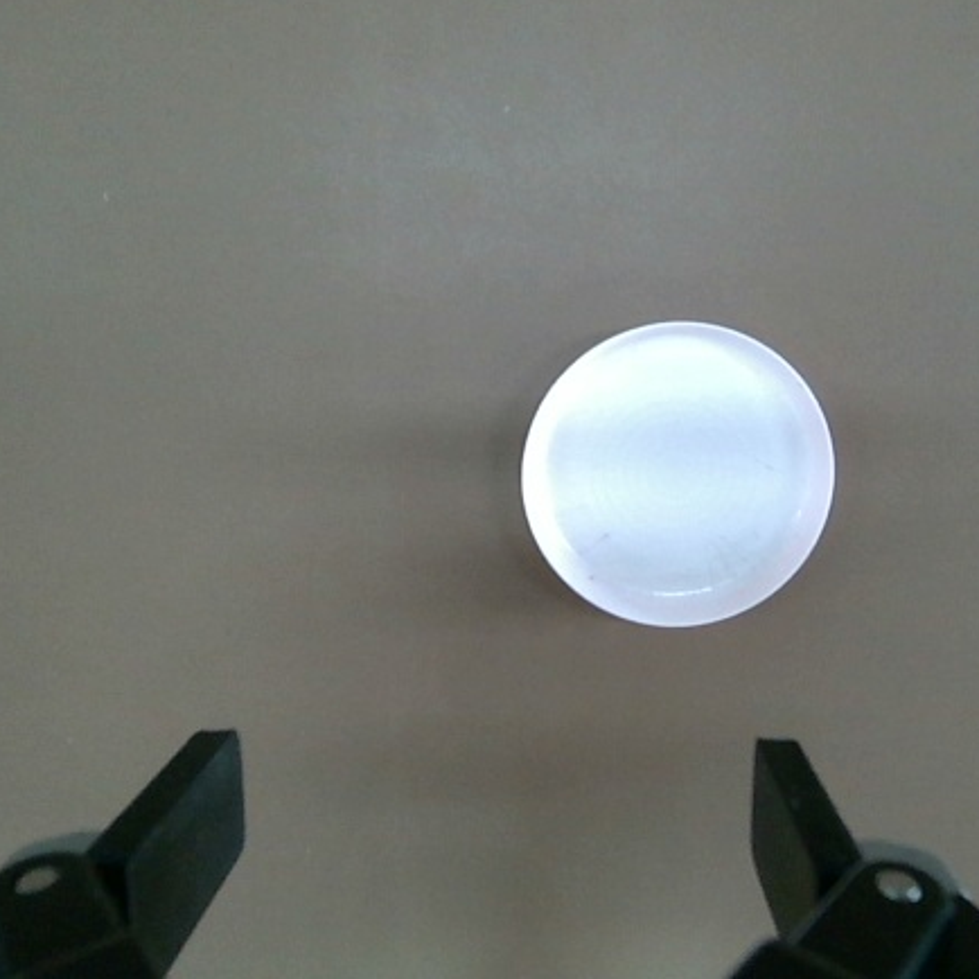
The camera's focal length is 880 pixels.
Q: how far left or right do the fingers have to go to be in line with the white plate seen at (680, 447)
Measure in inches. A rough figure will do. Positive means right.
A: 3
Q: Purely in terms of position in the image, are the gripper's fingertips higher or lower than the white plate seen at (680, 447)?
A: lower
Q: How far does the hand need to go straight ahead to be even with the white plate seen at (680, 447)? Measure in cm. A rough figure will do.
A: 37
